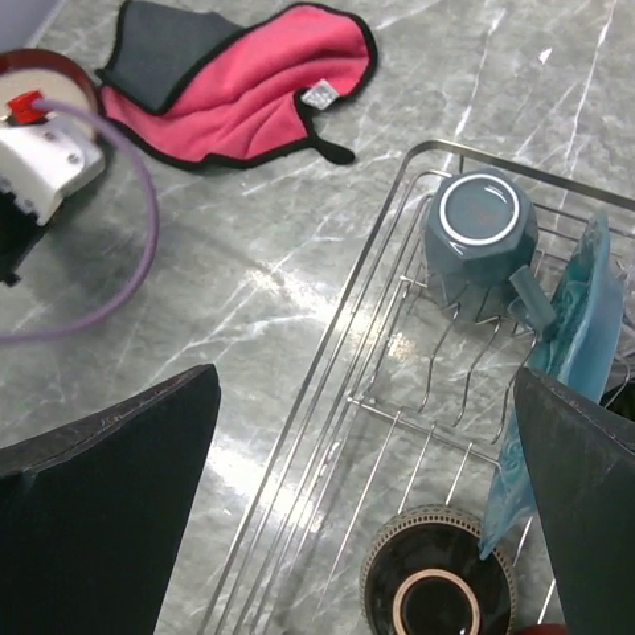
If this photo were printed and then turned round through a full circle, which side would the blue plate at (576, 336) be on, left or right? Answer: Right.
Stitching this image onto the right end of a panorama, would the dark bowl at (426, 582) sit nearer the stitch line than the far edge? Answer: No.
